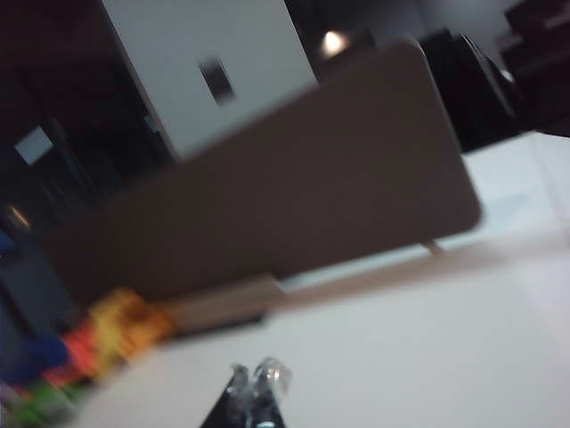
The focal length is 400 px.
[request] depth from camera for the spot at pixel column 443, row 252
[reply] Somewhere near 65.6 cm.
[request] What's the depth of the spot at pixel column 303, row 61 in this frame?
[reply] The camera is 271.3 cm from the spot at pixel column 303, row 61.
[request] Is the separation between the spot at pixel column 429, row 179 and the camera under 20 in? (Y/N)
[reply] N
